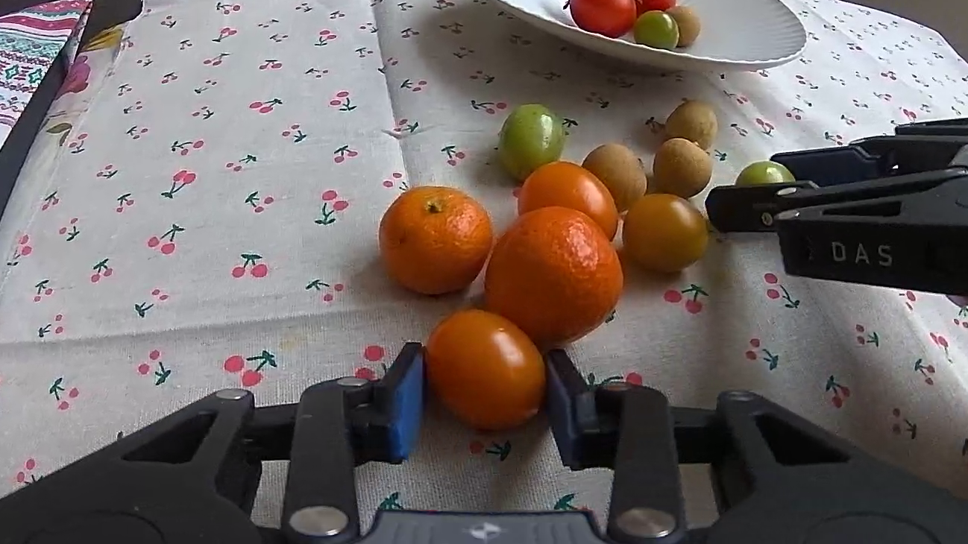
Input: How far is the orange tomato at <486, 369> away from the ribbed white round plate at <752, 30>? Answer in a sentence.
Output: A string stretched from the orange tomato at <486, 369> to the ribbed white round plate at <752, 30> would measure 28.8cm.
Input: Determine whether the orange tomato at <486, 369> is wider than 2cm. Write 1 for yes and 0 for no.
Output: 1
